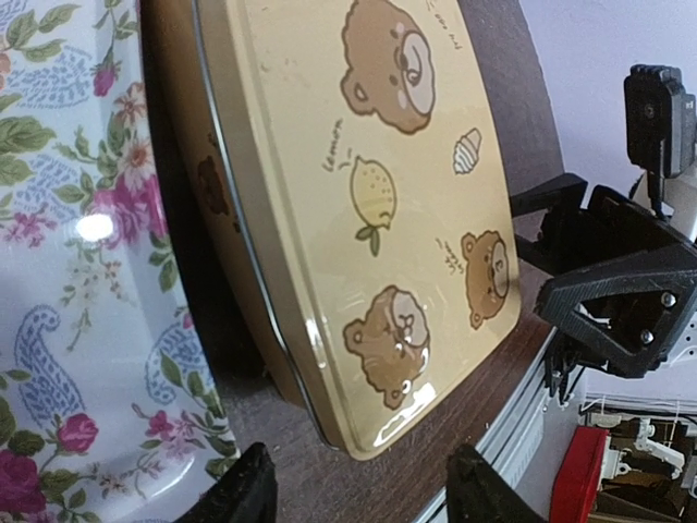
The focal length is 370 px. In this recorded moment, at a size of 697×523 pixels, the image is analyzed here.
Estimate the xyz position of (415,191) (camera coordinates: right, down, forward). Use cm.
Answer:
(1.8, -2.6, 11.5)

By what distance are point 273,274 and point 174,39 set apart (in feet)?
0.260

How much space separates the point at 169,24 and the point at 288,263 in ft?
0.276

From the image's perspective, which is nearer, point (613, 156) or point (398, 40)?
point (398, 40)

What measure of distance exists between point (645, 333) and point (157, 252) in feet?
0.652

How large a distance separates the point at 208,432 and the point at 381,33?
0.141 metres

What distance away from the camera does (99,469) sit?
0.083 metres

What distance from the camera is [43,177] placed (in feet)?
0.248

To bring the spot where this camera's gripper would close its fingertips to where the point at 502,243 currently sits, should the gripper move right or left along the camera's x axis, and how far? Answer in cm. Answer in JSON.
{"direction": "right", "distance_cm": 6.3}

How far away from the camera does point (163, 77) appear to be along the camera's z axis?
0.331 ft

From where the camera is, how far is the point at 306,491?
14.9cm

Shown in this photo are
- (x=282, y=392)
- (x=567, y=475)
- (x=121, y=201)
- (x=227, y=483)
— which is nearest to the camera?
(x=227, y=483)

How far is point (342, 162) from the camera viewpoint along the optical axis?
94 mm

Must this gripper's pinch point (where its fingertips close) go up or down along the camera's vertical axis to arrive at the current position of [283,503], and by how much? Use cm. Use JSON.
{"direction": "down", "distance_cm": 5.1}

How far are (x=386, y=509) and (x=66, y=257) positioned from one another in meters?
0.208

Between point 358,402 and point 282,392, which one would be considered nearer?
point 358,402

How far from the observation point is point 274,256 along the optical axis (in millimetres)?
86

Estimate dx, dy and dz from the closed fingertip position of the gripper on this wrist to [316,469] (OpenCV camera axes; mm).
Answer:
(-21, 39, 61)

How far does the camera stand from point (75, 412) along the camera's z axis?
0.081m

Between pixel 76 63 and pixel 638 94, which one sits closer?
pixel 76 63

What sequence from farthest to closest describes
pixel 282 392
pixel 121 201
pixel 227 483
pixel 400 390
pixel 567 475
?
1. pixel 567 475
2. pixel 282 392
3. pixel 400 390
4. pixel 121 201
5. pixel 227 483

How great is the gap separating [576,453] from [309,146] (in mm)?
715

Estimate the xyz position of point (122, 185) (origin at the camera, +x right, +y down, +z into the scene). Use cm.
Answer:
(-7.0, -2.5, 9.1)

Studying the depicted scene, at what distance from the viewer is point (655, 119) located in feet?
0.426

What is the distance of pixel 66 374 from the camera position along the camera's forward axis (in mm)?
80

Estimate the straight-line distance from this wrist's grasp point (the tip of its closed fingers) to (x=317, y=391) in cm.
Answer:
2.4

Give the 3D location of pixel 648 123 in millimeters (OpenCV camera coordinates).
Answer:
(147, -75, 135)
